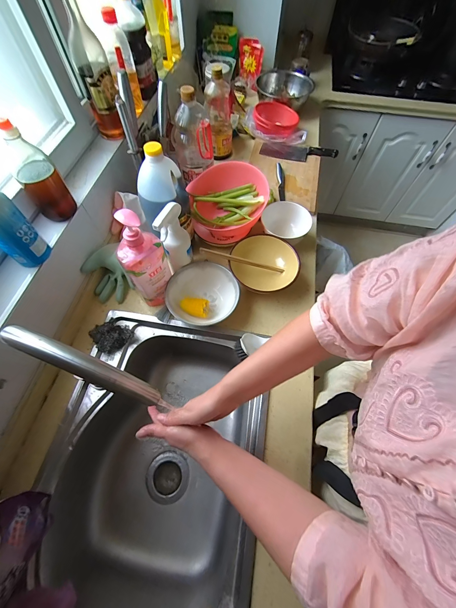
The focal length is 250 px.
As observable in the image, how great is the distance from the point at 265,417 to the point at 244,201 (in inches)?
22.33

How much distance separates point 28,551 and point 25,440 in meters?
0.186

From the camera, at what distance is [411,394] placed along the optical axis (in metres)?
0.230

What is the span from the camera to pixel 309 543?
26.7 cm

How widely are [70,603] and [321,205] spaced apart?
1.942m

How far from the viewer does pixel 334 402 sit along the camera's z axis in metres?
0.466

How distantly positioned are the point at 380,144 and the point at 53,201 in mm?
1508

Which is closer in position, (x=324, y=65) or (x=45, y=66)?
(x=45, y=66)

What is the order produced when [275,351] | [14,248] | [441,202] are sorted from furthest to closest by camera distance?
[441,202]
[14,248]
[275,351]

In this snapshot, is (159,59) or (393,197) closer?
(159,59)

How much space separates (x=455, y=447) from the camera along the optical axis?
17.9cm

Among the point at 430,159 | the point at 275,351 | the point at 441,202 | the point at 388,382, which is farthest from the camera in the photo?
the point at 441,202

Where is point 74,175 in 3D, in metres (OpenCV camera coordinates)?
(-0.373, -0.311, 0.606)

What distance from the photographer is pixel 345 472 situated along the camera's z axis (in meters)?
0.400

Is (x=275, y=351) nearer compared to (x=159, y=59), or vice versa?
(x=275, y=351)

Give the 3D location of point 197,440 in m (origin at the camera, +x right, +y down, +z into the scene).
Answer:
(-0.047, 0.208, 0.382)

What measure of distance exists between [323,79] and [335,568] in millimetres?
1630

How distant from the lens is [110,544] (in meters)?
0.551

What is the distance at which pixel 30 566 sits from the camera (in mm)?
443

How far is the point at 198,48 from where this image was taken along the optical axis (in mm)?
983

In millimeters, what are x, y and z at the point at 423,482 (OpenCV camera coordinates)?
(151, 138, 193)

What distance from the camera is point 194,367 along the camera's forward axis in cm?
74.5

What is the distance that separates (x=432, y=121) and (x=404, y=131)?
0.339ft
